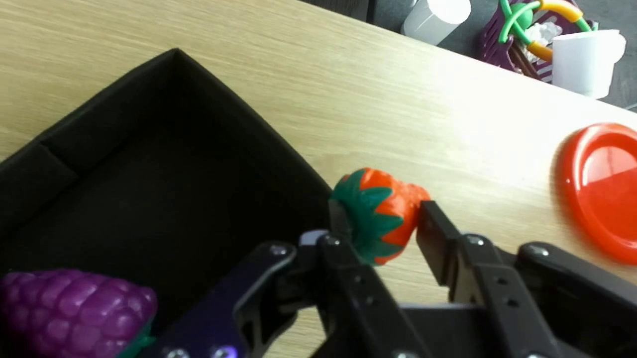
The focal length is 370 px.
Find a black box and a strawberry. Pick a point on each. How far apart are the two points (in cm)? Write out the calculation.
Black box: at (234, 100), depth: about 19.7 cm
Strawberry: at (392, 197), depth: about 15.4 cm
Offset across the image: about 9.2 cm
Depth offset = 19.7 - 15.4 = 4.3 cm
Total distance = sqrt(offset across the image^2 + depth offset^2) = sqrt(9.2^2 + 4.3^2) = 10.2 cm
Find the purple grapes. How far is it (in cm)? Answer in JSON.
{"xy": [75, 311], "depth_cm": 15.7}
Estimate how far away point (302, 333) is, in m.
0.239
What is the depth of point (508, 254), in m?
0.128
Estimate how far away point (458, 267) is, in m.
0.127
